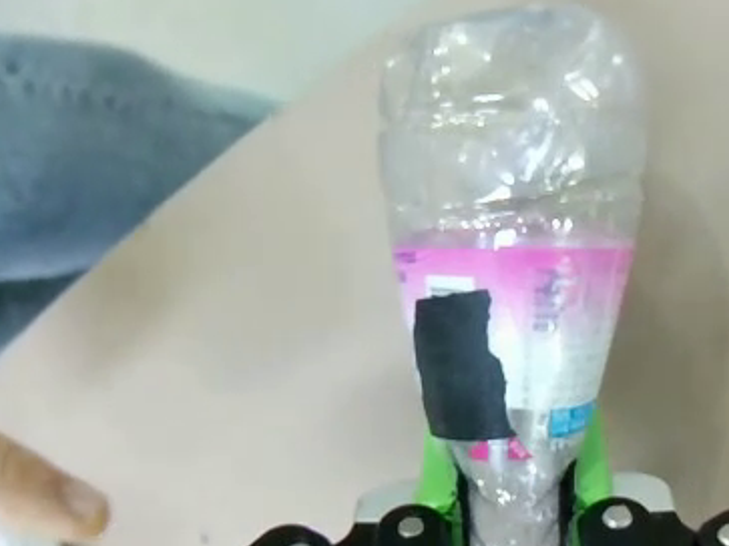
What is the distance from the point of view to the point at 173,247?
0.22 metres

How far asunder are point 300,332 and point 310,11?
1.09 m

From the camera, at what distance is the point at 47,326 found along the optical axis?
247 millimetres

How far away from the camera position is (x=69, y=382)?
0.25 meters

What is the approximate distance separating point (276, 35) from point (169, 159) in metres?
0.72

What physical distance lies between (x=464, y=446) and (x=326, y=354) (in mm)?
94

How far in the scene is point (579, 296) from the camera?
107 mm

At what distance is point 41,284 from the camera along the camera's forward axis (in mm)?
527

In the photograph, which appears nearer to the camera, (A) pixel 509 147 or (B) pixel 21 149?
(A) pixel 509 147

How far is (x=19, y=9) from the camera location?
1.49m

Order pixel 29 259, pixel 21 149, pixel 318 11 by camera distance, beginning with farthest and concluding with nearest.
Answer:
pixel 318 11, pixel 29 259, pixel 21 149

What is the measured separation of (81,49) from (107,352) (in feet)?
1.19

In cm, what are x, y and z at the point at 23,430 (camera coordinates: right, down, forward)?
(-13.3, 6.1, 26.0)

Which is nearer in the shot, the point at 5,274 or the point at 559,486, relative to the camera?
the point at 559,486

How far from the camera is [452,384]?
0.11 meters

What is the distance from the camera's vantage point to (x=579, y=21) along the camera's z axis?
10.9 centimetres

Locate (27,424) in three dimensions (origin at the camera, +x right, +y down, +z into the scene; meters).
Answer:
(-0.130, 0.058, 0.258)
